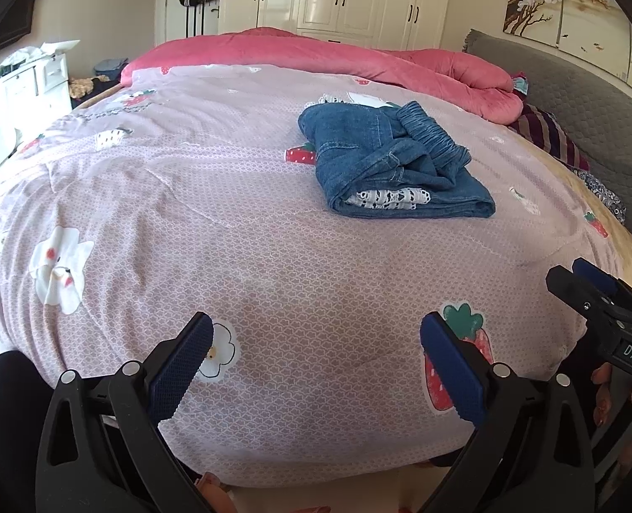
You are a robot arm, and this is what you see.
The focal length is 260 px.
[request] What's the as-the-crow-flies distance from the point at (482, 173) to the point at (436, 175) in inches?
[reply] 6.4 inches
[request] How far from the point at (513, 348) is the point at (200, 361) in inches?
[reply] 7.8 inches
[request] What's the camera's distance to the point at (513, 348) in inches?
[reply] 5.4 inches
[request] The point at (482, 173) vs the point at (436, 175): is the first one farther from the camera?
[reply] yes
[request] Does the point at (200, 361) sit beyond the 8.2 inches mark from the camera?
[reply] no
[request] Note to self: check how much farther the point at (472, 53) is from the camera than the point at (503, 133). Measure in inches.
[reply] 30.3 inches
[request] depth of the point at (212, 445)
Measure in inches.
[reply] 3.9 inches
